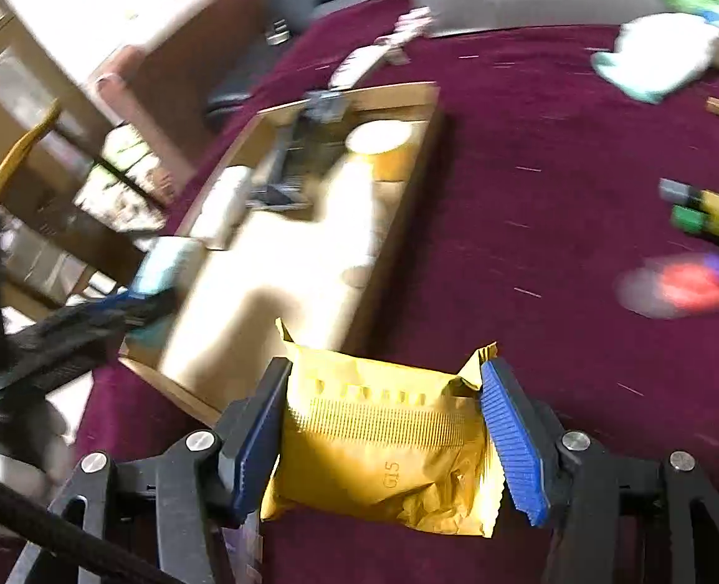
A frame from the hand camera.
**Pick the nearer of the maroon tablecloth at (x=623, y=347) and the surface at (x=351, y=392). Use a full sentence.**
Of the maroon tablecloth at (x=623, y=347) and the surface at (x=351, y=392), the one in front from the camera's view is the surface at (x=351, y=392).

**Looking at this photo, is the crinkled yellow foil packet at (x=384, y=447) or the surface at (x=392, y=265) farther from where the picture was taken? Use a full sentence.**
In this photo, of the crinkled yellow foil packet at (x=384, y=447) and the surface at (x=392, y=265), the more distant one is the surface at (x=392, y=265).

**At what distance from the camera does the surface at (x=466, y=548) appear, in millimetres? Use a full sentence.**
Relative to the camera, the surface at (x=466, y=548) sits at a depth of 157 millimetres.

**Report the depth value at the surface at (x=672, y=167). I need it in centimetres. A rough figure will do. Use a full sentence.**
The camera sees the surface at (x=672, y=167) at a depth of 19 centimetres.

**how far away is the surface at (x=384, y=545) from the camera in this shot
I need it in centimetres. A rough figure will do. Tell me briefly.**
The surface at (x=384, y=545) sits 17 centimetres from the camera.

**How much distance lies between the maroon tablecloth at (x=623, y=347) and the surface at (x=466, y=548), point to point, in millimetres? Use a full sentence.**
The straight-line distance between the maroon tablecloth at (x=623, y=347) and the surface at (x=466, y=548) is 133 millimetres.

